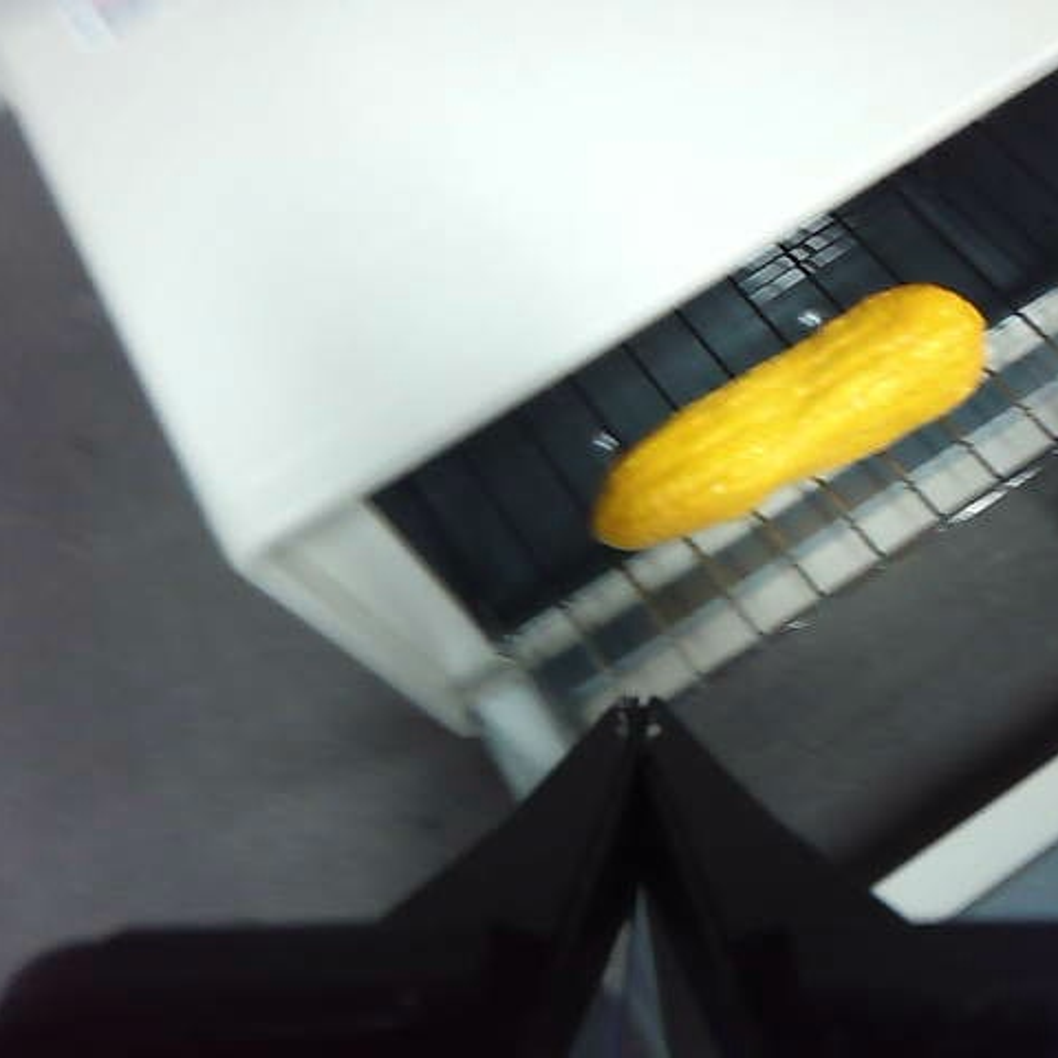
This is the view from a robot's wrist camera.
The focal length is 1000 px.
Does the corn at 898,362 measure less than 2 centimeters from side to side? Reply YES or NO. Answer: NO
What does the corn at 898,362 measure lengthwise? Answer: 13.3 centimeters
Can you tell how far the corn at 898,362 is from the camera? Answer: 29.0 centimeters
